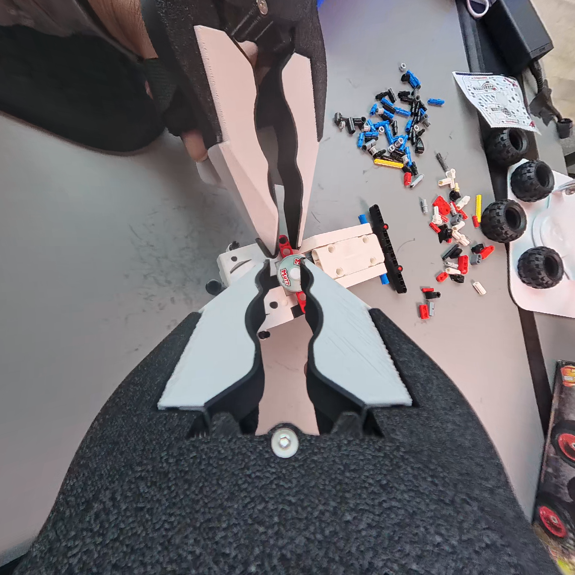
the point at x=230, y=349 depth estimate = 3 in
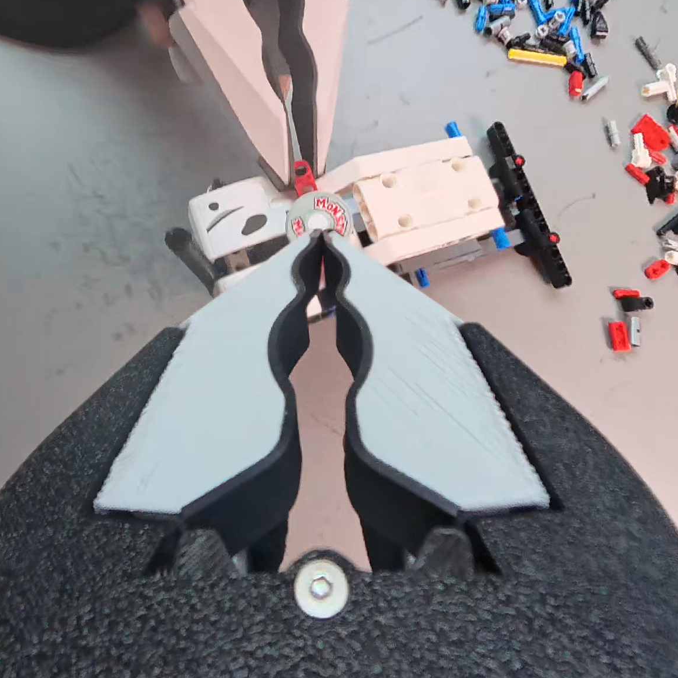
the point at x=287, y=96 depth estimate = 9 in
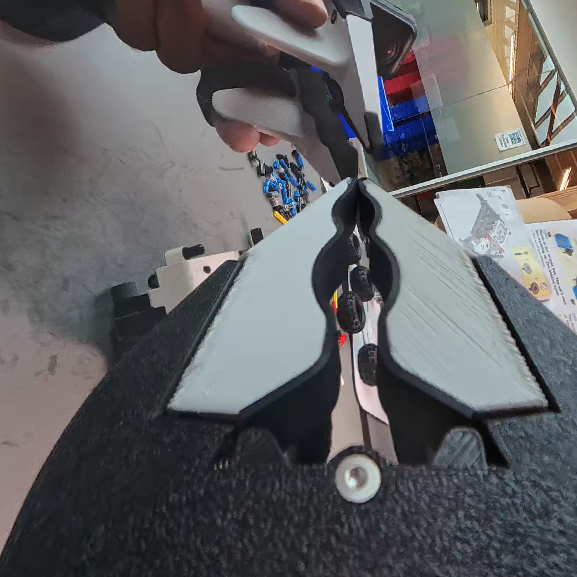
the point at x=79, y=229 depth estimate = 9 in
